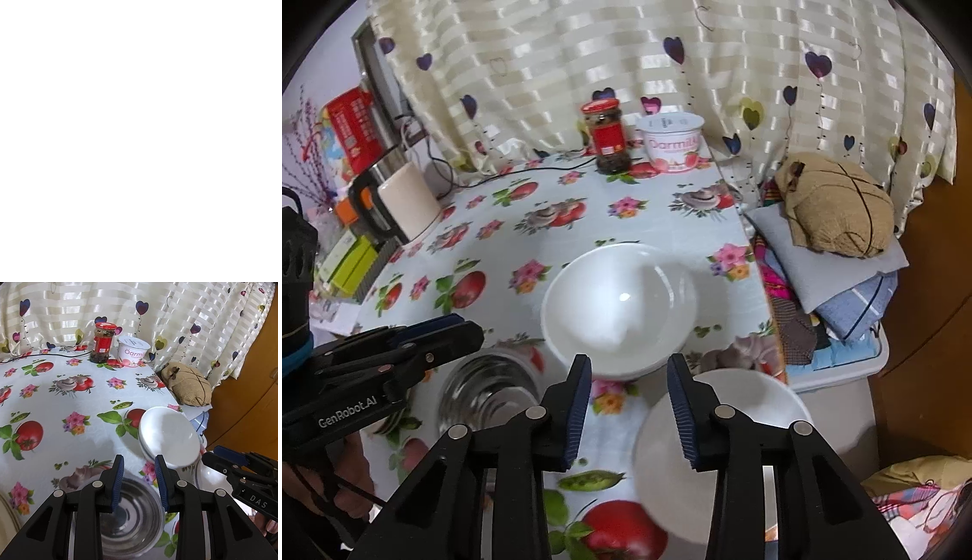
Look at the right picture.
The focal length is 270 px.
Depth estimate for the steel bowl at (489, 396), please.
22.0 cm, roughly.

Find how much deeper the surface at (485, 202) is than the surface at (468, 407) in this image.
Depth difference is 29.9 cm.

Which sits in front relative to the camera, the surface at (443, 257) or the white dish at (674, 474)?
The white dish at (674, 474) is nearer the lens.

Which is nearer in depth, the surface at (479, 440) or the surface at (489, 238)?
It's the surface at (479, 440).

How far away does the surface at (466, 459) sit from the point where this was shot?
Its depth is about 5.3 cm.

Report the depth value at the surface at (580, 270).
21.2 cm.

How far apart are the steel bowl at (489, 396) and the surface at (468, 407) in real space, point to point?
Just about 2.5 cm.

